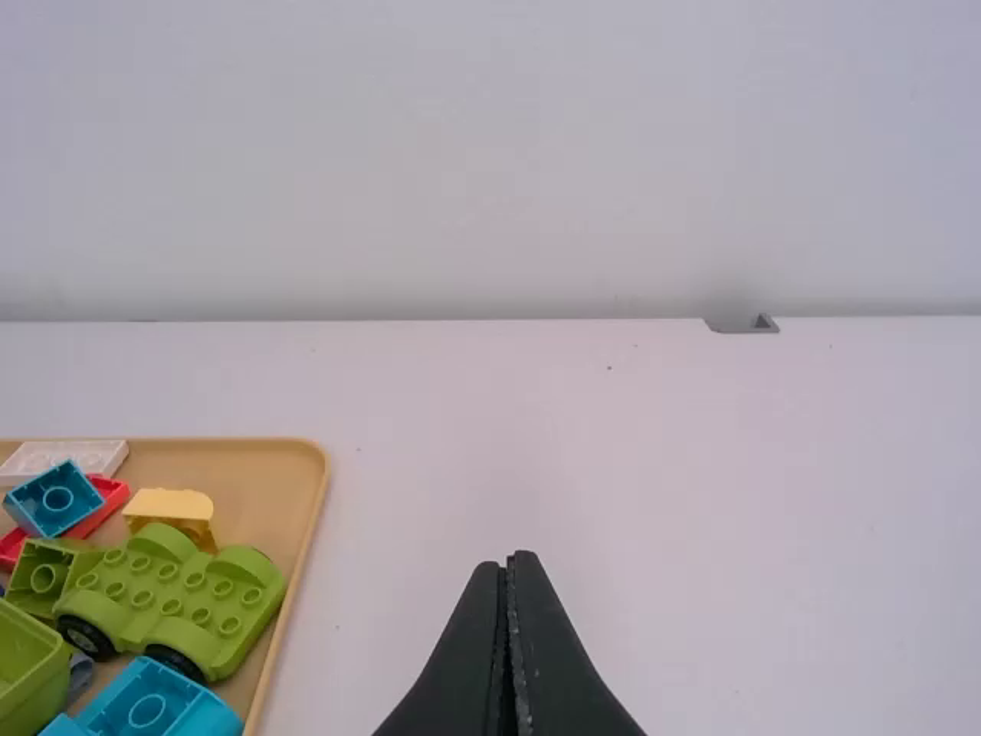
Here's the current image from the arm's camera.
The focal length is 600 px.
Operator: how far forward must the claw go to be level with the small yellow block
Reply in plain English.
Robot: About 175 mm, forward only.
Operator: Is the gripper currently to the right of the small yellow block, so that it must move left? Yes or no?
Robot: yes
